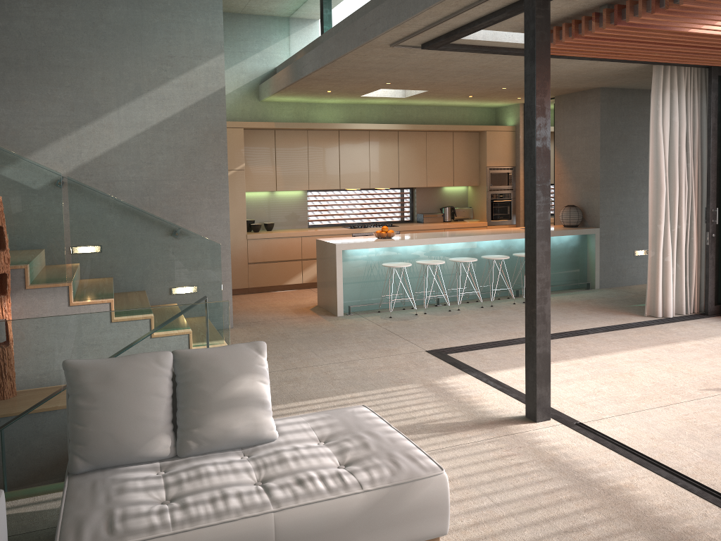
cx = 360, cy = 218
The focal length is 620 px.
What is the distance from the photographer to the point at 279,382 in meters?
5.23

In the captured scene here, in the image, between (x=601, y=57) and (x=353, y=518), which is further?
(x=601, y=57)

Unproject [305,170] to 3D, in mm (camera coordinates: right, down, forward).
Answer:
(-871, -747, 9800)

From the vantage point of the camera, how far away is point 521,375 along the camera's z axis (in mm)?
5353

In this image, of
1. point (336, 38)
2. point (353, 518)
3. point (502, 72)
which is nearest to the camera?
point (353, 518)

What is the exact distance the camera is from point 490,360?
19.0 ft

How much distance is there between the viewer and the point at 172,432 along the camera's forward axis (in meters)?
2.97

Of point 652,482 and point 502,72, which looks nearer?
point 652,482

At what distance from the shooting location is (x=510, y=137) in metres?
10.9

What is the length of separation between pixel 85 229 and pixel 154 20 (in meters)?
2.62

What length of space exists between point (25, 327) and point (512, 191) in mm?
8961

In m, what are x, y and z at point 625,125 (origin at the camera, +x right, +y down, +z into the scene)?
(3.94, -1.37, 9.24)

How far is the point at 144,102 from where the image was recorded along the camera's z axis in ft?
22.1

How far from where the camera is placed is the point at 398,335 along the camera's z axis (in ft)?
22.0

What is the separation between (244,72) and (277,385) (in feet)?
19.7

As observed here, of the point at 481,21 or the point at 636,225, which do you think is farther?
the point at 636,225

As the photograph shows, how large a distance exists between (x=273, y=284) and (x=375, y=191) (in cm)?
257

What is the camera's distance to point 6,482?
3333 mm

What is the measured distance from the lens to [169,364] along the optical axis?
301 cm

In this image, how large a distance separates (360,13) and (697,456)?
5.04 m

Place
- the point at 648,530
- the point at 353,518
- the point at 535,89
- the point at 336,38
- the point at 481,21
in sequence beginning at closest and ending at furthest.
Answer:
the point at 353,518 < the point at 648,530 < the point at 535,89 < the point at 481,21 < the point at 336,38

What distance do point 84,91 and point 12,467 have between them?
4.26 meters

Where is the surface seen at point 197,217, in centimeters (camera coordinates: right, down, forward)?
(-183, -1, 700)
